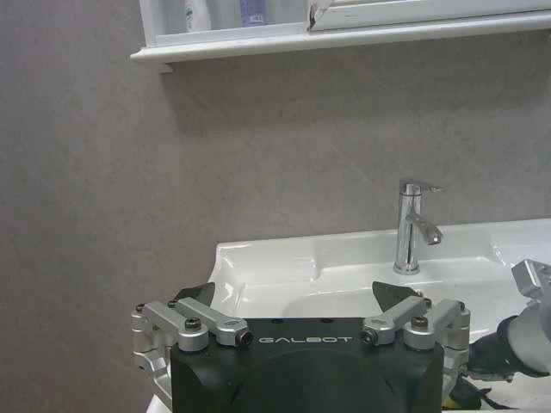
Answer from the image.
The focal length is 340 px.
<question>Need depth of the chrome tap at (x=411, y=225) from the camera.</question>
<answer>~653 millimetres</answer>
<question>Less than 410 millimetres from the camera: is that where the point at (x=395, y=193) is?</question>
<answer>nope</answer>
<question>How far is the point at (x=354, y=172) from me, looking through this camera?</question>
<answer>~710 millimetres</answer>
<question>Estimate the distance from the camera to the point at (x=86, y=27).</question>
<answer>~648 millimetres</answer>
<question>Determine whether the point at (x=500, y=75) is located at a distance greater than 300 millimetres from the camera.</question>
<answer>yep</answer>
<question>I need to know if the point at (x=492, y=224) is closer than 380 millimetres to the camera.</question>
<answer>nope</answer>
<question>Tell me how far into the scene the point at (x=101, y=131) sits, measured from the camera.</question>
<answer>~696 millimetres</answer>
